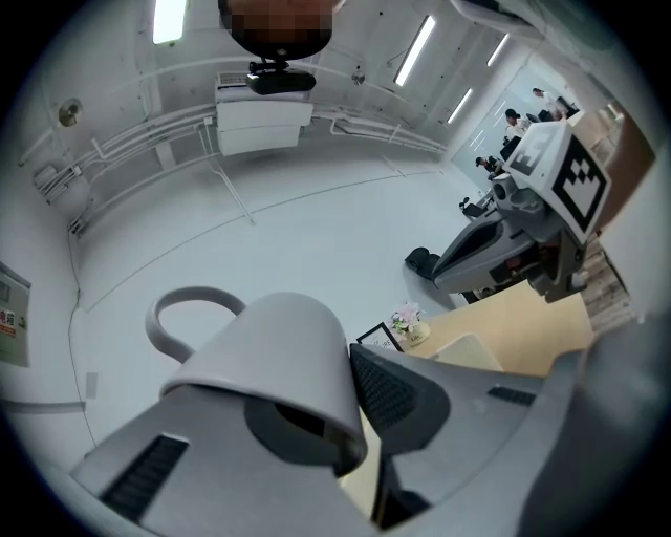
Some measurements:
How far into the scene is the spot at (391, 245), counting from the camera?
Roughly 5 ft.
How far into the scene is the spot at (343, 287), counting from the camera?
The camera is 4 ft from the spot at (343, 287).
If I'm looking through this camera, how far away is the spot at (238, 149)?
It's about 4 ft away.
